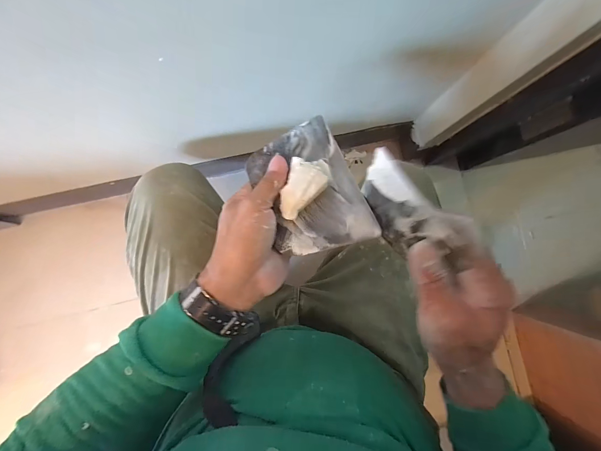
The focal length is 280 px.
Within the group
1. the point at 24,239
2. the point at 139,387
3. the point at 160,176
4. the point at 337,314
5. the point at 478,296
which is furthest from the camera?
the point at 24,239

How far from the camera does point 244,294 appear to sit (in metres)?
0.245

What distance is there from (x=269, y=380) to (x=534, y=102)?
628 millimetres

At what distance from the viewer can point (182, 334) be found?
0.236 m

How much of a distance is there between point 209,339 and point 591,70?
1.988ft

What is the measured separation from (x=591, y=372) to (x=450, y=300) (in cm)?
66.9

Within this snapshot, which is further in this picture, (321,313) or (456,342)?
(321,313)

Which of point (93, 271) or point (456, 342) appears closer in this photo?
point (456, 342)

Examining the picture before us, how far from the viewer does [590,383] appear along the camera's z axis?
1.963ft

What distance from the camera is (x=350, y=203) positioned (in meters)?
0.270

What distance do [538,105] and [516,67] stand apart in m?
0.176

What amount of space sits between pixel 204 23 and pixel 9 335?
3.029ft

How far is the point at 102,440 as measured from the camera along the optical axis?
228mm

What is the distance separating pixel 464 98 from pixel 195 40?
0.604 metres

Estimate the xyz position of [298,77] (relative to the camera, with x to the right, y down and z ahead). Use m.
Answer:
(-0.006, -0.438, 0.833)

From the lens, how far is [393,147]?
74.7 centimetres

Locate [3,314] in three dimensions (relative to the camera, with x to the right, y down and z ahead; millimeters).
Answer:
(-745, 224, 709)

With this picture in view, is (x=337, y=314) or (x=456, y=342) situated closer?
(x=456, y=342)

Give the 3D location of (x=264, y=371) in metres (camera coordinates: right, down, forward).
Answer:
(-0.036, 0.145, 0.281)

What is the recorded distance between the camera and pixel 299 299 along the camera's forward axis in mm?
416

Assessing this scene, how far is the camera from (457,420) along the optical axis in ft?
0.884

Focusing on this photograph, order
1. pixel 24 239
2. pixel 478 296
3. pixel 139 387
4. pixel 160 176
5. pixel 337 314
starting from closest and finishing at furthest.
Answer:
1. pixel 478 296
2. pixel 139 387
3. pixel 337 314
4. pixel 160 176
5. pixel 24 239

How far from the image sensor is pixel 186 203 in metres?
0.432
